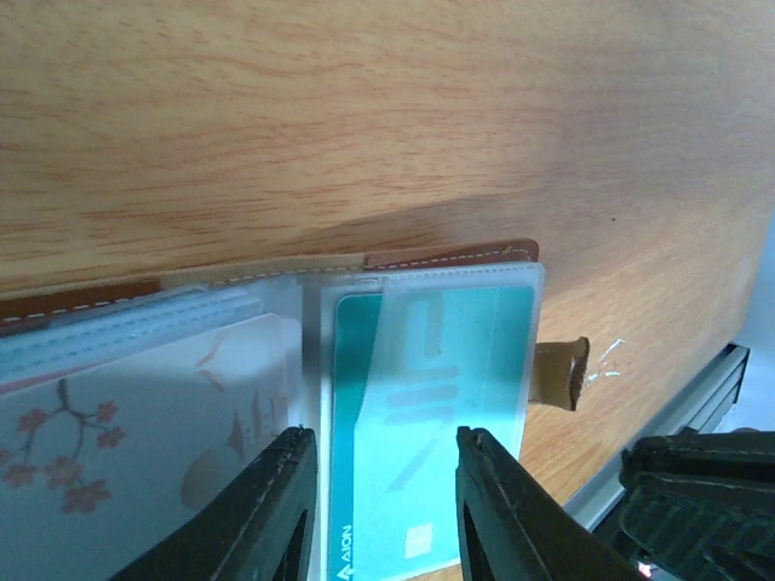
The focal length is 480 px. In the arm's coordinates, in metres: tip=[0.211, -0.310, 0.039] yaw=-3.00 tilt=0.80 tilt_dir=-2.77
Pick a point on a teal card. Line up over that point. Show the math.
Teal card: pixel (424, 400)
Where the gripper would land: (329, 418)
Error right in the picture ≈ 0.024 m
Error up in the picture ≈ -0.001 m
Picture right, in the arm's axes = (cos(yaw), sin(yaw)) = (cos(-3.00), sin(-3.00)) = (-0.990, -0.141)
Picture up, in the arm's axes = (-sin(yaw), cos(yaw)) = (0.141, -0.990)
Move = error right × picture right + error up × picture up = 0.024 × (-0.990, -0.141) + (-0.001) × (0.141, -0.990) = (-0.024, -0.002) m
Target = tip + move = (0.211, -0.310) + (-0.024, -0.002) = (0.187, -0.312) m
Distance to move = √((-0.024)² + (-0.002)²) = 0.024 m
Already lined up (within 0.02 m)? 0.024 ≥ 0.02, so no
